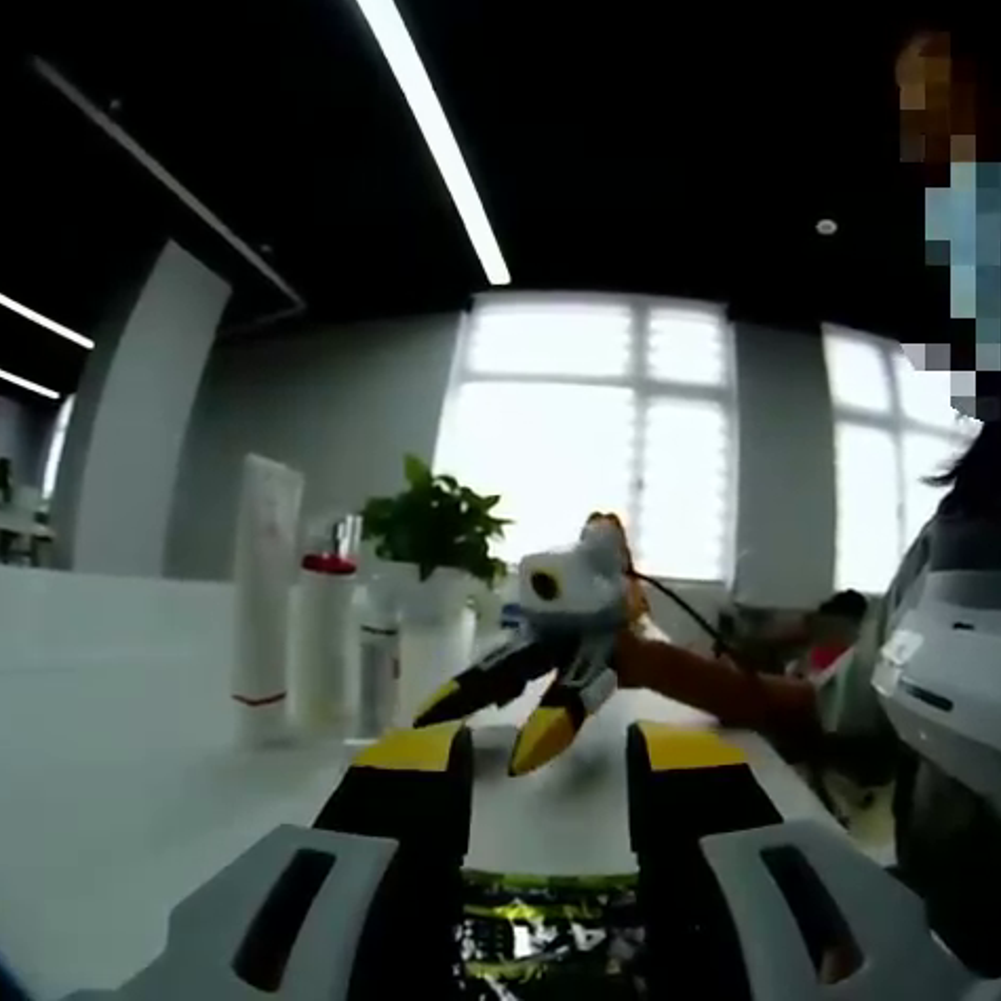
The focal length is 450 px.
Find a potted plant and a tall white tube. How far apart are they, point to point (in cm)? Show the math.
Potted plant: pixel (439, 548), depth ≈ 97.9 cm
Tall white tube: pixel (266, 597), depth ≈ 24.1 cm
Difference in the image plane ≈ 5.2 cm
Depth difference = 97.9 − 24.1 = 73.8 cm
Straight-line distance = √(difference in the image plane² + depth difference²) = √(5.2² + 73.8²) = 74.0 cm
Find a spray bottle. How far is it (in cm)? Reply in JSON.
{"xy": [327, 637], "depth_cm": 30.8}
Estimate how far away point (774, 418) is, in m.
2.345
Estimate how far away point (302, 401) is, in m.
2.717
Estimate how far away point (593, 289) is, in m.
2.647
